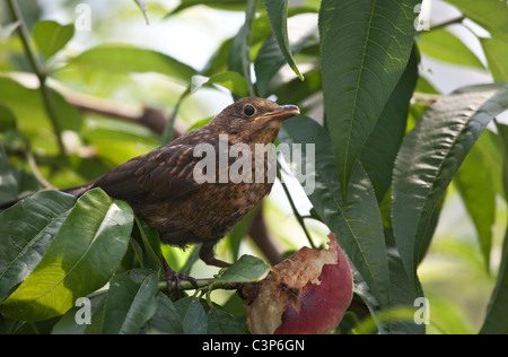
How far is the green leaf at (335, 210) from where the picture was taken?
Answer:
Around 57.7 cm.
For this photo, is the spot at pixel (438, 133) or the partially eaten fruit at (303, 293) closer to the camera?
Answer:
Going with the partially eaten fruit at (303, 293).
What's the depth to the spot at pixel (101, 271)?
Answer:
Depth: 52.6 cm.
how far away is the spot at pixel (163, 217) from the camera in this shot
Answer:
Maybe 60.4 cm.
